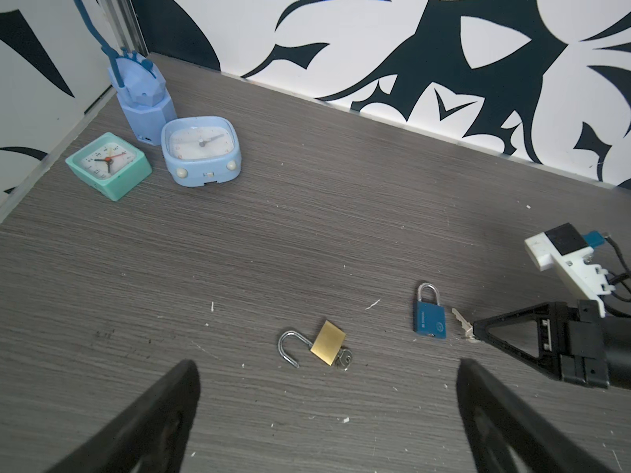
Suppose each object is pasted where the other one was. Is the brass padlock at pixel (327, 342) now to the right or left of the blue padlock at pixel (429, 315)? Right.
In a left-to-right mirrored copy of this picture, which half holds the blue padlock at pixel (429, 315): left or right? Left.
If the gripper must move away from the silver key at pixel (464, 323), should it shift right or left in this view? Left.
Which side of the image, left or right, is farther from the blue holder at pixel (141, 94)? Right.
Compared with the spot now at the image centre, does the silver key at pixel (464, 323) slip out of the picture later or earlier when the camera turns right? Later.
